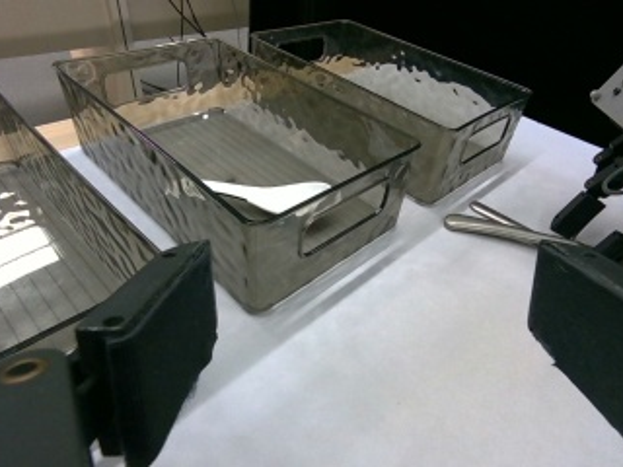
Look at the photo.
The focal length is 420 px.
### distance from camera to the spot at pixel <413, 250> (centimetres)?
32.8 centimetres

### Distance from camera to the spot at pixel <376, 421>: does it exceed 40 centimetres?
no

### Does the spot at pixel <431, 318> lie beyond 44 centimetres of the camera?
no

